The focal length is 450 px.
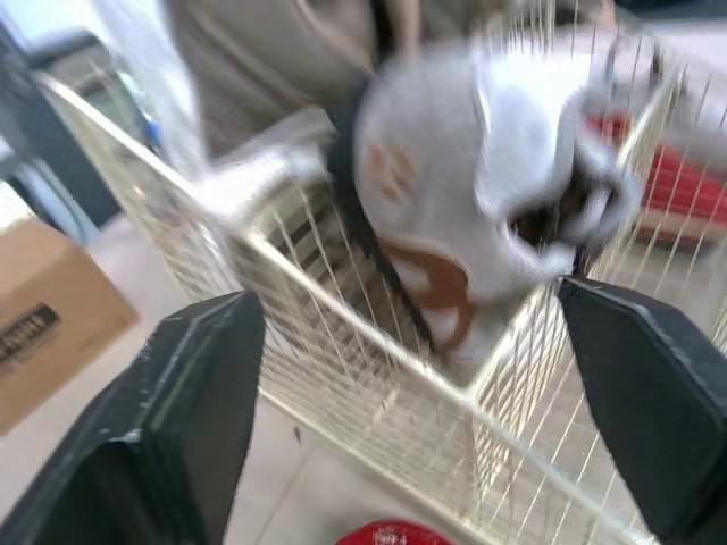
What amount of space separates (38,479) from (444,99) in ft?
0.349

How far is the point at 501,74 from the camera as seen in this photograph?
107 millimetres

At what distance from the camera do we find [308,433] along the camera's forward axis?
28.0cm

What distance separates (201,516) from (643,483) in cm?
6.7

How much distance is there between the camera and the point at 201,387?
63mm

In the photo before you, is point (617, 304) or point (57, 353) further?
point (57, 353)

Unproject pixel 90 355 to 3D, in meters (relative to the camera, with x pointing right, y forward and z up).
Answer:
(-0.208, 0.340, -0.064)

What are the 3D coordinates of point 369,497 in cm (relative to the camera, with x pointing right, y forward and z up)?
(0.2, 25.1, -12.6)

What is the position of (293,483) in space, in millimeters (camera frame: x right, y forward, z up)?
(-42, 261, -123)

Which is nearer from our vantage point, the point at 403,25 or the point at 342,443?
the point at 403,25

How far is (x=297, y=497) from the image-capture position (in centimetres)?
25.5

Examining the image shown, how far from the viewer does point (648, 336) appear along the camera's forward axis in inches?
2.69

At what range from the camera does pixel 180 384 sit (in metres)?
0.060

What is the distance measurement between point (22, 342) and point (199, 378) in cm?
31.5

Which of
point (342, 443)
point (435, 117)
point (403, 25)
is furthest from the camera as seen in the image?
point (342, 443)

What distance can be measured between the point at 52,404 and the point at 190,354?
0.335m

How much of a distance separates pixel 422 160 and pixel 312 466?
21.1 cm

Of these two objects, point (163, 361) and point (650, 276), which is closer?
point (163, 361)

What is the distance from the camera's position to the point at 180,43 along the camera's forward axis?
13.8 cm

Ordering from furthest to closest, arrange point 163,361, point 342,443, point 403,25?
point 342,443 > point 403,25 > point 163,361

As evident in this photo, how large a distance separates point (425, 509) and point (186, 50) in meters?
0.236

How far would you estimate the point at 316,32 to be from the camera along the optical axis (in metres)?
0.135

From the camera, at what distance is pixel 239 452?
78 mm
